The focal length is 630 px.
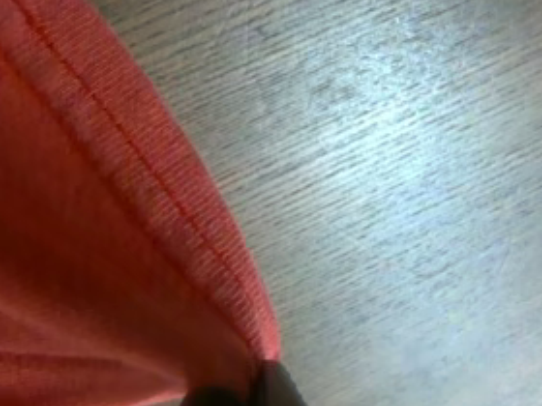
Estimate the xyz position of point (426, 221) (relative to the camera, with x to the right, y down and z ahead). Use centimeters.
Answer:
(5.0, 0.6, 20.7)

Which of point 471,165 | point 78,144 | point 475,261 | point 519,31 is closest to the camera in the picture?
point 78,144

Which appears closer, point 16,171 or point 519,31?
point 16,171

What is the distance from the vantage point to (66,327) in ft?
0.474

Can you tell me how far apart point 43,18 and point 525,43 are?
0.133 meters

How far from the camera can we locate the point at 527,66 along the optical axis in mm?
186

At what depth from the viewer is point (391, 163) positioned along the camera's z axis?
187 millimetres

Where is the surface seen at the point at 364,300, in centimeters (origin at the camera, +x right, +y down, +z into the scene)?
(3.1, 3.3, 21.6)

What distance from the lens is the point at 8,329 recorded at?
145 millimetres

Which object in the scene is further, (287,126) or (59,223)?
(287,126)

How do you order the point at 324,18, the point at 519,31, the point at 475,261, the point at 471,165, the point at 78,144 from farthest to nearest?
1. the point at 475,261
2. the point at 471,165
3. the point at 519,31
4. the point at 324,18
5. the point at 78,144

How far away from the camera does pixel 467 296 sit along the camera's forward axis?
237 millimetres

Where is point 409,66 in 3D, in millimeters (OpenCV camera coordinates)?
(38, -37, 171)

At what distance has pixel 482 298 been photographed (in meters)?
0.240

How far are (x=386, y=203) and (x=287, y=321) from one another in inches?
1.98

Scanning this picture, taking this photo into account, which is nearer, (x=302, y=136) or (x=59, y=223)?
(x=59, y=223)

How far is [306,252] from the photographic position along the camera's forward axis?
19.5 centimetres

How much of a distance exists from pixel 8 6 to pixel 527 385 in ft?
0.869

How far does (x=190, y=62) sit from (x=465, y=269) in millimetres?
132

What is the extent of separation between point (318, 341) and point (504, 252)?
74 mm

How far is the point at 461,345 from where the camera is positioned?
25.2cm

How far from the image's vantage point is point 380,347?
0.766ft

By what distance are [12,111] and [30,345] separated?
5.8 centimetres
